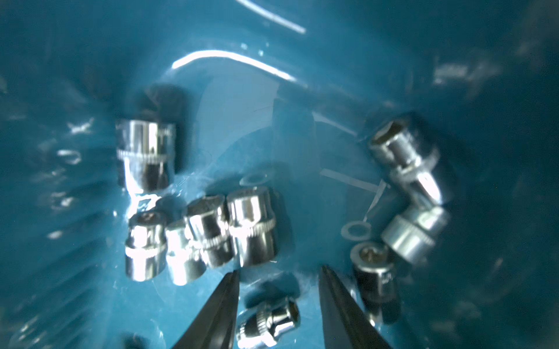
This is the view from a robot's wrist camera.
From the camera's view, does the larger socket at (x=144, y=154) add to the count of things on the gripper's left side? yes
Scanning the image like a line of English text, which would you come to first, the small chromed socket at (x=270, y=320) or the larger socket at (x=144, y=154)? the larger socket
